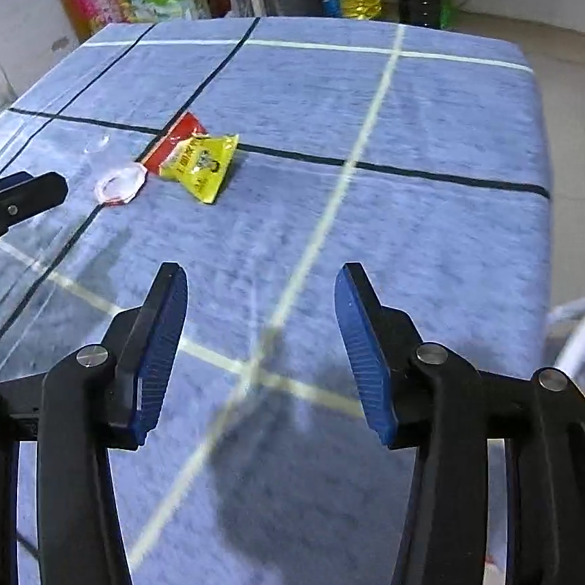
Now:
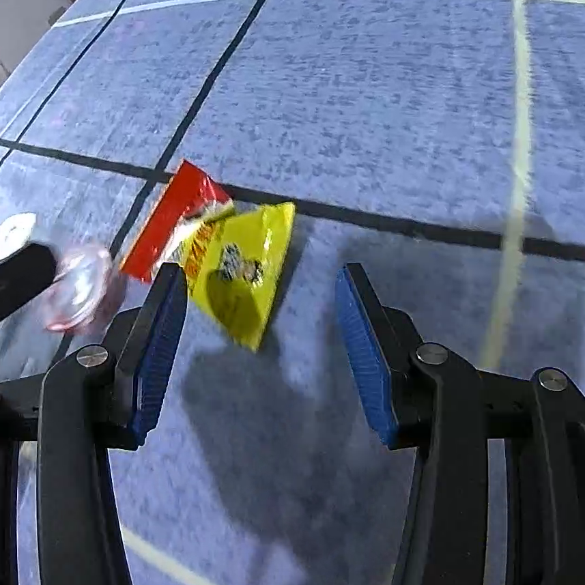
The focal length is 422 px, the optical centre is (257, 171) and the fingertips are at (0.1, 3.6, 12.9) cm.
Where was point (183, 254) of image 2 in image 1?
[180, 153]
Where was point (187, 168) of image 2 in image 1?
[186, 119]
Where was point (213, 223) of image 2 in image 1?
[199, 139]
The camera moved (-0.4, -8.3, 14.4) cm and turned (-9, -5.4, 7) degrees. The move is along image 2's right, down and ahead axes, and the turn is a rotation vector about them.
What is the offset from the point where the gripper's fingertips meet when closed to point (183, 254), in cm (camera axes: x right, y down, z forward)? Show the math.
In image 1: (180, 153)
Lens distortion: small
Without the rotation = (180, 153) rotated by (9, 5.4, -7) degrees = (214, 94)
Shift in y = 94 - 254 = -160 px
Pixels from centre = 94 - 171 = -77 px
Depth = (focal length * move down - pixels from centre * move ahead) / shift = (422 * (-8.3) - (-77) * 14.4) / (-160) = (-3502.6 - (-1108.8)) / (-160) = -2393.8 / (-160) = 15.0 cm
Right of the camera = (x - centre x) * depth / focal length = (183 - 257) * 15.0 / 422 = -2.6 cm
Down from the camera = (y - centre y) * depth / focal length = (254 - 171) * 15.0 / 422 = 3.0 cm
From the fingertips = (right, down, depth) - fingertips = (-2.6, 3.0, 15.0) - (0.1, 3.6, 12.9) = (-2.7, -0.6, 2.1) cm
Between the fingers? no
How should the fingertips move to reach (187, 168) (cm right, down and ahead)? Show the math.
In image 1: (186, 119)
Lens distortion: small
Without the rotation = (186, 119) rotated by (9, 5.4, -7) degrees = (215, 58)
Shift in y = 58 - 168 = -110 px
Pixels from centre = 58 - 171 = -113 px
Depth = (focal length * move down - pixels from centre * move ahead) / shift = (422 * (-8.3) - (-113) * 14.4) / (-110) = (-3502.6 - (-1627.2)) / (-110) = -1875.4 / (-110) = 17.0 cm
Right of the camera = (x - centre x) * depth / focal length = (187 - 257) * 17.0 / 422 = -2.8 cm
Down from the camera = (y - centre y) * depth / focal length = (168 - 171) * 17.0 / 422 = -0.1 cm
From the fingertips = (right, down, depth) - fingertips = (-2.8, -0.1, 17.0) - (0.1, 3.6, 12.9) = (-2.9, -3.7, 4.1) cm
Between the fingers? no
